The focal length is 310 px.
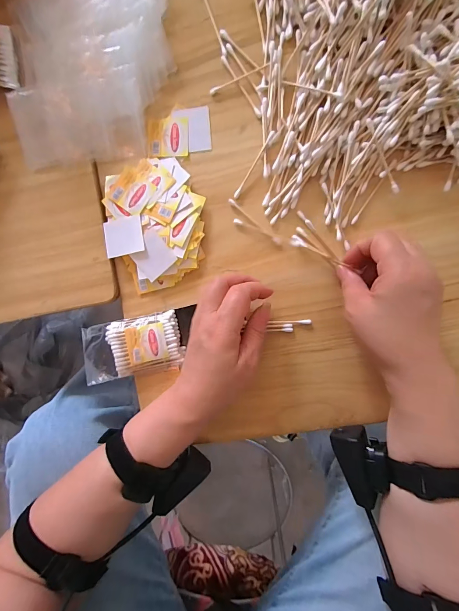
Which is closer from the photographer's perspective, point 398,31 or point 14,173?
point 398,31

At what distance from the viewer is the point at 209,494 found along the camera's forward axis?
90.1 centimetres

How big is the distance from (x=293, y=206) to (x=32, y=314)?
1.038 ft

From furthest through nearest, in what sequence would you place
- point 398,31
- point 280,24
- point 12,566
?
point 280,24
point 398,31
point 12,566

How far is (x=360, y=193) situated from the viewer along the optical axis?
0.324 meters

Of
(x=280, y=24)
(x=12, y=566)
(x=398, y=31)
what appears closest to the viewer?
(x=12, y=566)

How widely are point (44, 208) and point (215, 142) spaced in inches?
7.90

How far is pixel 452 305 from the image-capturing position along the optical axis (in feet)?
1.066

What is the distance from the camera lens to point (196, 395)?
26.3cm

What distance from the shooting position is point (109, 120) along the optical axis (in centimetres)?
32.8

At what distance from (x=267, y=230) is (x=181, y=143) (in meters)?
0.128

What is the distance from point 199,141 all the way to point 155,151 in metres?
0.047

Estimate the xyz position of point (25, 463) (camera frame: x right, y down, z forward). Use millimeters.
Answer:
(-220, 170, 305)

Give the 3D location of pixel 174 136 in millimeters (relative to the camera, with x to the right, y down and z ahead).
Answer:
(-59, -174, 336)

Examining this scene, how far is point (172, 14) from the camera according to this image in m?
0.336

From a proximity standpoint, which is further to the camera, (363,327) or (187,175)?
(187,175)

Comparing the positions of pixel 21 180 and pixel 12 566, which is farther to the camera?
pixel 21 180

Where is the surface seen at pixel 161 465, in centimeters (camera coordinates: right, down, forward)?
(-6.2, 14.5, 26.4)

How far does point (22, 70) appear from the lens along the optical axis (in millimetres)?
337

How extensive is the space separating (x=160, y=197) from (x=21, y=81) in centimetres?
19.5

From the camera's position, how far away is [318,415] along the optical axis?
329 millimetres

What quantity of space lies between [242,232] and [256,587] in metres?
0.492

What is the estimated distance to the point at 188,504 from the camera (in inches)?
35.44
